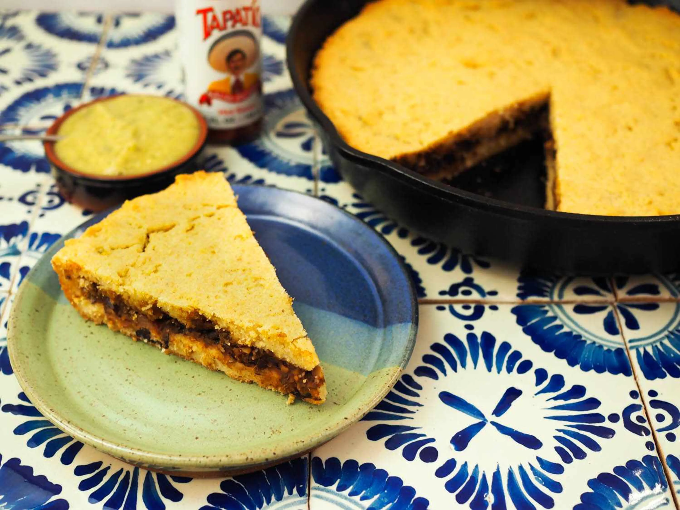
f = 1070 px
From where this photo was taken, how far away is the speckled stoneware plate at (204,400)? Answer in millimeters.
488
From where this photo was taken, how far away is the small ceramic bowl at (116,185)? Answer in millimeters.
579
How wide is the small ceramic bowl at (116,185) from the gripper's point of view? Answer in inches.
3.1
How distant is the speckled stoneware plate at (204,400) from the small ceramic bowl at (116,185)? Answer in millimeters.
150
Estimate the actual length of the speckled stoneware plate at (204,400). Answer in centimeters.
18.5
